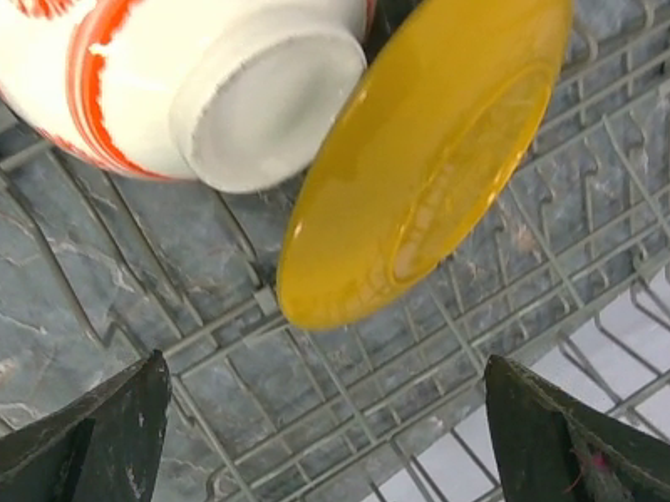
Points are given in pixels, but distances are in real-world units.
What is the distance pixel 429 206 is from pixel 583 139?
0.154 meters

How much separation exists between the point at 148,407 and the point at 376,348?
21.4 centimetres

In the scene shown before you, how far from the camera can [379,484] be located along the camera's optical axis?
384 millimetres

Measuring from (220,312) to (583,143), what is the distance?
7.71 inches

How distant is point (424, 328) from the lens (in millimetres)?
347

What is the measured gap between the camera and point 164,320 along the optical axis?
272 mm

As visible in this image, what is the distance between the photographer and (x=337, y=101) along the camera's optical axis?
6.46 inches

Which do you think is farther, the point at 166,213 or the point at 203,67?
the point at 166,213

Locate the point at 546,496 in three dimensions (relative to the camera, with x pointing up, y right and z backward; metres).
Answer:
(-0.040, 0.034, -0.104)

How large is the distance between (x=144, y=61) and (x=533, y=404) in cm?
10.3

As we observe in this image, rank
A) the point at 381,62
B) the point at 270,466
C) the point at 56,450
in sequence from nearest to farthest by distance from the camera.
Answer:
the point at 56,450 < the point at 381,62 < the point at 270,466

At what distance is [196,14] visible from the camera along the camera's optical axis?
0.135m

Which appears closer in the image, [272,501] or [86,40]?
[86,40]

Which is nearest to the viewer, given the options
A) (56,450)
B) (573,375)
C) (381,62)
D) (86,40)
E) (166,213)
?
(56,450)

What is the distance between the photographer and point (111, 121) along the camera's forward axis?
5.92 inches

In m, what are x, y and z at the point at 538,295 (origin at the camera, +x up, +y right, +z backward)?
(-0.026, 0.116, -0.373)

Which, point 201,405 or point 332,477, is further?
point 332,477

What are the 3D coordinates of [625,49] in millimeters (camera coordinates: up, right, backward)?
(92, 133, -302)

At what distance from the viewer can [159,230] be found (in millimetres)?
251

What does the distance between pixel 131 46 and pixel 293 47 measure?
0.034 meters

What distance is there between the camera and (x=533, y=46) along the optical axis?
198 millimetres

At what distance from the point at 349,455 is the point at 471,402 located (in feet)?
0.278

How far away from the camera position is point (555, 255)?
35.8cm
